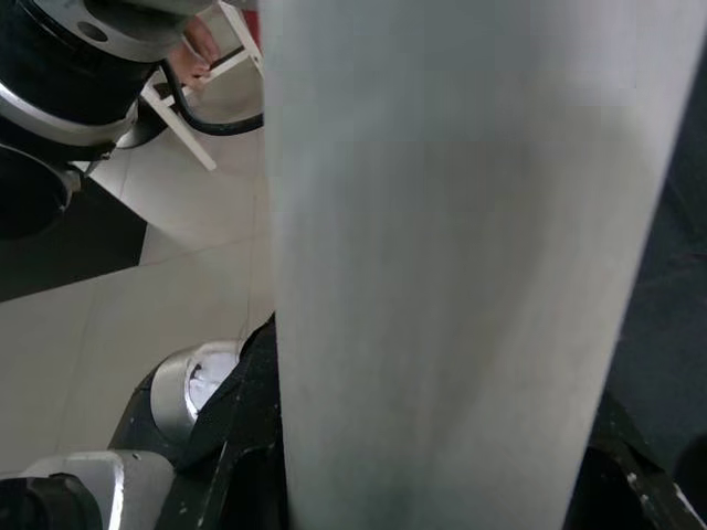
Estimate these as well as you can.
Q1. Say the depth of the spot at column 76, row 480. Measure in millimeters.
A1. 268 millimeters.

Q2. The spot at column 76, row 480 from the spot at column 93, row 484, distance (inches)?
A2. I get 0.4 inches.

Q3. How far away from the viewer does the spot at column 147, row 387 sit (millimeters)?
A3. Looks like 363 millimeters.

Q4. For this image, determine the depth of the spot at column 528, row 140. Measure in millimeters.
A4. It's about 44 millimeters away.

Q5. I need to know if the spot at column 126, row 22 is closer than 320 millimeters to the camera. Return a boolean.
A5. True

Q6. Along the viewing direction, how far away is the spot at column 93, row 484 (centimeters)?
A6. About 27.1 centimeters from the camera.

